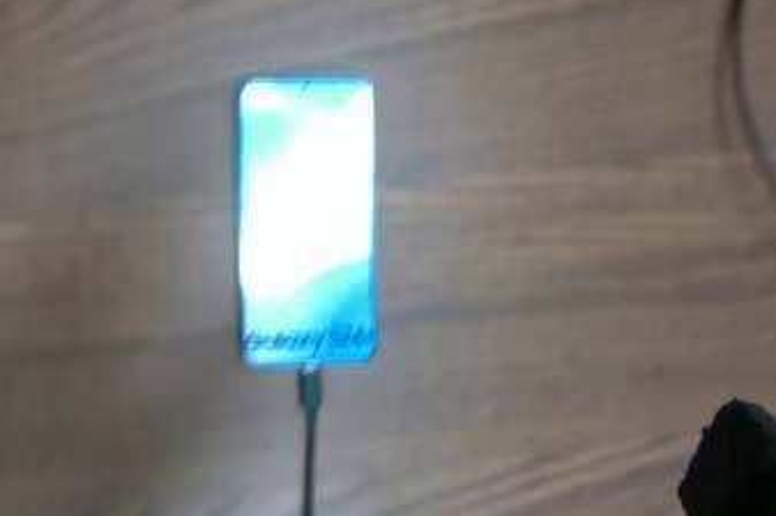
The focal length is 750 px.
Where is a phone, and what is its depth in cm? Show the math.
Location: (307, 114)
Opposite edges: (307, 77), (307, 367)
Size in the image = 367 - 77 = 290 px
True size ~ 16.0 cm
Depth = focal length * true size / size in the image = 750 * 16.0 / 290 = 41.4 cm
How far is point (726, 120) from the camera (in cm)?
46.3
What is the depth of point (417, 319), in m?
0.427
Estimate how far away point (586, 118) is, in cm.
45.0
